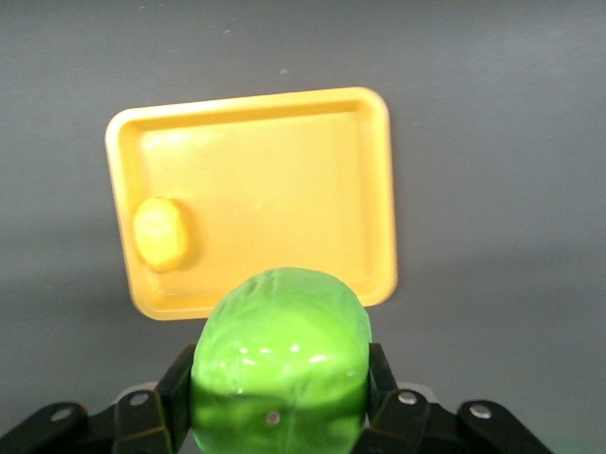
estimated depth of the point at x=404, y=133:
47.3 centimeters
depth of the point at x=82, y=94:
47.1 centimeters
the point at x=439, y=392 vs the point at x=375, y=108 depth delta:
8.8 centimeters
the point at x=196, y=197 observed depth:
48.8 centimeters
